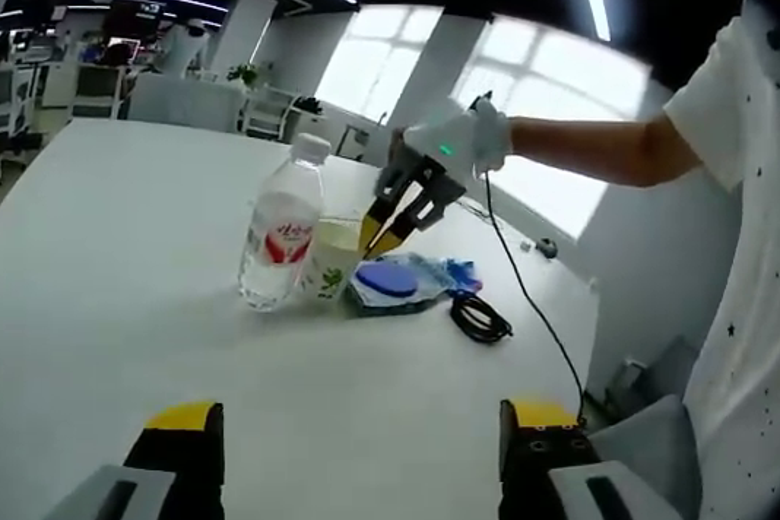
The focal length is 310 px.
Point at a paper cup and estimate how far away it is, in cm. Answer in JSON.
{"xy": [332, 259], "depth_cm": 31.3}
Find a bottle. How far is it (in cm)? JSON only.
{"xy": [289, 203], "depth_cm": 24.8}
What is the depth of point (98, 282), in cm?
21.7
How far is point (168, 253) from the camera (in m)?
0.30
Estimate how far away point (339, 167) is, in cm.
107.0
